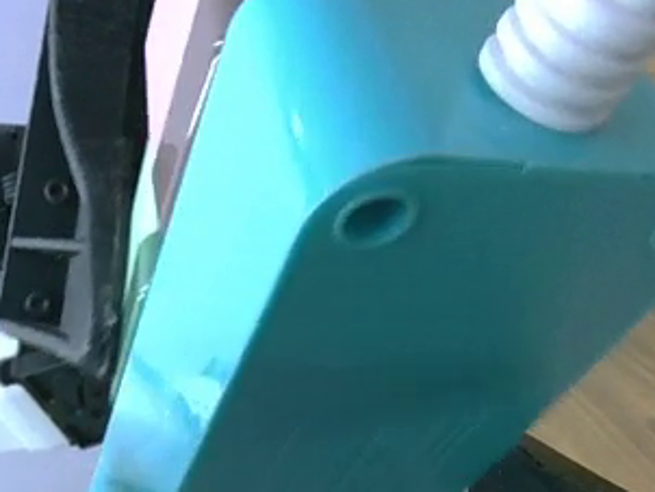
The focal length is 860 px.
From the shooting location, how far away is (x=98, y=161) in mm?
188

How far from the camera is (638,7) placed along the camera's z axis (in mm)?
72

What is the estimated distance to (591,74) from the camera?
7.5cm

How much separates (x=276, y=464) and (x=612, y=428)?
0.872 feet

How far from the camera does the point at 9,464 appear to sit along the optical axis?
77.7cm

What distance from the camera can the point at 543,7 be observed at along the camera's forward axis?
0.07 metres

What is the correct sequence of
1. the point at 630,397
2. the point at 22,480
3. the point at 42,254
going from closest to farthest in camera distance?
the point at 42,254 → the point at 630,397 → the point at 22,480

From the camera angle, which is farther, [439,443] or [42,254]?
[42,254]

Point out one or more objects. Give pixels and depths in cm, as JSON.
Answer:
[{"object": "teal power strip", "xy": [384, 313], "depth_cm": 8.6}]

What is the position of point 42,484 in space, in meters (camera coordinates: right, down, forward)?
(-0.278, 0.232, 0.797)

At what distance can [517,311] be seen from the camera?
91 millimetres

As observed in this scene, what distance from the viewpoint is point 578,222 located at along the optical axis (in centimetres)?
8.2

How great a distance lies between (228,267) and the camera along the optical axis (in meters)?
0.09

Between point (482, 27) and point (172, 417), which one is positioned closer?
point (482, 27)

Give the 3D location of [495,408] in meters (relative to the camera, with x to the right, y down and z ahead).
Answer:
(0.021, 0.020, 0.108)

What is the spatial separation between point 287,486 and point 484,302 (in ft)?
0.13

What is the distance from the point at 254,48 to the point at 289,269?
22 mm

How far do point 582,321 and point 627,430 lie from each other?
0.26m
